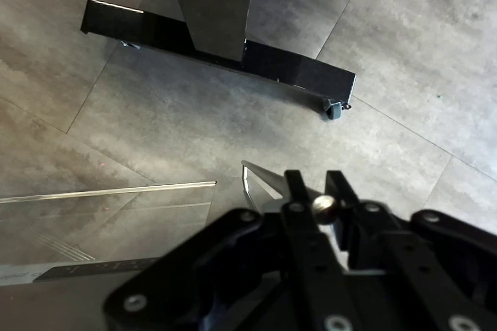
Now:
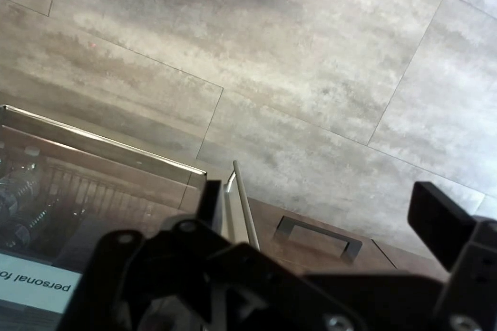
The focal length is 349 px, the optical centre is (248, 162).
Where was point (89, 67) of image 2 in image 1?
[93, 184]
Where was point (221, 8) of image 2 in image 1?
[232, 145]
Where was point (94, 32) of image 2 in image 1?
[106, 152]
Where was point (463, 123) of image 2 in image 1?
hidden
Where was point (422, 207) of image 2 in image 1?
on the gripper
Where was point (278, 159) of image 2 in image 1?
hidden
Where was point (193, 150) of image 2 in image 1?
hidden
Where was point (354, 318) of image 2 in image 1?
on the gripper
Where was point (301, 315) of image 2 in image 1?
on the gripper
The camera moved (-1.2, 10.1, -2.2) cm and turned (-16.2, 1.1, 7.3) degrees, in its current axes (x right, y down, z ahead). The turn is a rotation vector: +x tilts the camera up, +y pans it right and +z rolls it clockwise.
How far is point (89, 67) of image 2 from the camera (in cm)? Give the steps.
Same point in image 1: (93, 184)
Lens distortion: small
With the camera's turn undone = (93, 184) rotated by (16.2, -1.1, -7.3) degrees = (80, 105)
Parallax in y = 105 - 67 = 38 px
Pixels from centre = 105 - 162 = -57 px
Depth = (focal length * move down - pixels from centre * move ahead) / parallax = (349 * 10.1 - (-57) * (-2.2)) / 38 = (3524.9 - 125.4) / 38 = 3399.5 / 38 = 89.5 cm
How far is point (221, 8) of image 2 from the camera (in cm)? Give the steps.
Same point in image 1: (232, 145)
Lens distortion: small
With the camera's turn undone = (232, 145) rotated by (16.2, -1.1, -7.3) degrees = (215, 45)
Parallax in y = 45 - 8 = 37 px
Pixels from centre = 45 - 162 = -117 px
Depth = (focal length * move down - pixels from centre * move ahead) / parallax = (349 * 10.1 - (-117) * (-2.2)) / 37 = (3524.9 - 257.4) / 37 = 3267.5 / 37 = 88.3 cm
